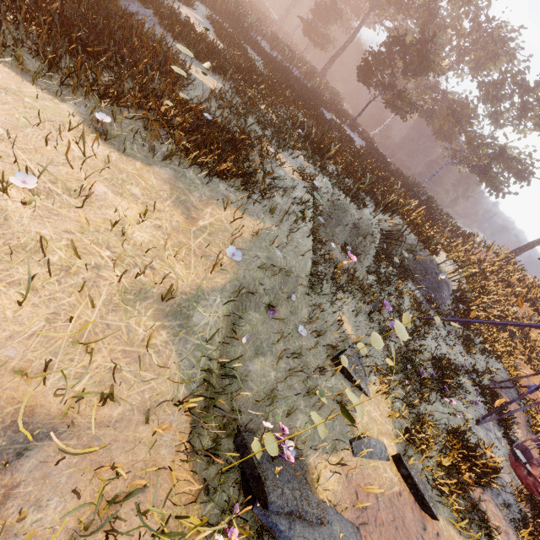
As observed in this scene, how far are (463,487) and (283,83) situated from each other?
18.1m

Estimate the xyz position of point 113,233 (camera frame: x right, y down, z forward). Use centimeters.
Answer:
(-188, -44, 324)

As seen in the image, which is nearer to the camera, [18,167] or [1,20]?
[18,167]

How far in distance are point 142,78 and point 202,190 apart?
2.98 m

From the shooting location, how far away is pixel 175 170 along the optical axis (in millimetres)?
4625

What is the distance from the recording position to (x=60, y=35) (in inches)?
185

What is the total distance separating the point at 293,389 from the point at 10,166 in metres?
4.97

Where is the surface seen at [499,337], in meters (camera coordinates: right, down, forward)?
(13.65, 4.05, 16.09)

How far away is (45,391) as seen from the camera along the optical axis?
2.16 metres

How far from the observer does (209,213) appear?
4523 millimetres

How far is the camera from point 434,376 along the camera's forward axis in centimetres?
855

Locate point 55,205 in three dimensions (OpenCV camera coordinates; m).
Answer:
(-2.35, -0.71, 2.96)

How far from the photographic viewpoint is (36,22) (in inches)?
177

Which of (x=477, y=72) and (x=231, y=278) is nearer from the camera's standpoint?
(x=231, y=278)

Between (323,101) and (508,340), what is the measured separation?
74.8 ft

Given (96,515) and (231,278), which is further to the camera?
(231,278)

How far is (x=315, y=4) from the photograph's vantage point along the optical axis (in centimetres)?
3716

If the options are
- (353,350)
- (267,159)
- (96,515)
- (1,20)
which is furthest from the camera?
(267,159)

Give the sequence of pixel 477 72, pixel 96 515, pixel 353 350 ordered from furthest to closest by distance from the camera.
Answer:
pixel 477 72 → pixel 353 350 → pixel 96 515

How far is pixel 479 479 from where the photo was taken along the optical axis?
6.73 metres

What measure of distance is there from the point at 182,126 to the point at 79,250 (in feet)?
11.7

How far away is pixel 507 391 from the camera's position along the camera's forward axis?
11867mm

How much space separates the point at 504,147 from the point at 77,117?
44617 millimetres
